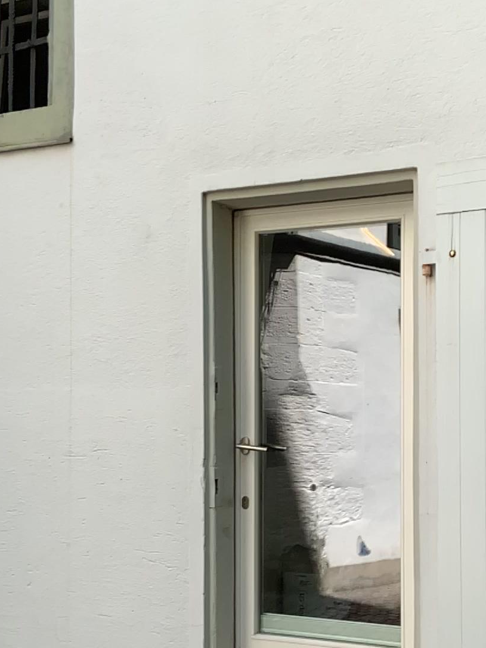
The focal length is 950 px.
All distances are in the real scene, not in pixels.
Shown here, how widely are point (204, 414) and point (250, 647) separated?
85 centimetres

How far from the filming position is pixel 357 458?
14.7 ft

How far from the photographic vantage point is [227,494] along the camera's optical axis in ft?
10.8

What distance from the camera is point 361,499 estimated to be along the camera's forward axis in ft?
14.6

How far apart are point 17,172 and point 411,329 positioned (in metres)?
1.70

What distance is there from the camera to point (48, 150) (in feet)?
12.3

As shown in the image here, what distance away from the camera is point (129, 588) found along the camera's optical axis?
3402mm

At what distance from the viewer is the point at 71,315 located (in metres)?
3.63

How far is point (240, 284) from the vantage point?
3479 mm

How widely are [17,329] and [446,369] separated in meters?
1.73

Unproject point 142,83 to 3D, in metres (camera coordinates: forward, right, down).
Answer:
(3.58, -0.36, -0.87)

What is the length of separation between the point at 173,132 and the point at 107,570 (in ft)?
5.25

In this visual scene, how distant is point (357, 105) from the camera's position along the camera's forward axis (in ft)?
10.4

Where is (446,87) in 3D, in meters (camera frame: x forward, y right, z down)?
(3.02, 0.64, -0.74)

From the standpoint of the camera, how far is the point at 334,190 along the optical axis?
10.5 ft

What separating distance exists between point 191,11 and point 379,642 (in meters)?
2.33

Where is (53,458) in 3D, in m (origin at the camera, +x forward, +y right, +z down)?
(3.61, -0.71, 0.51)
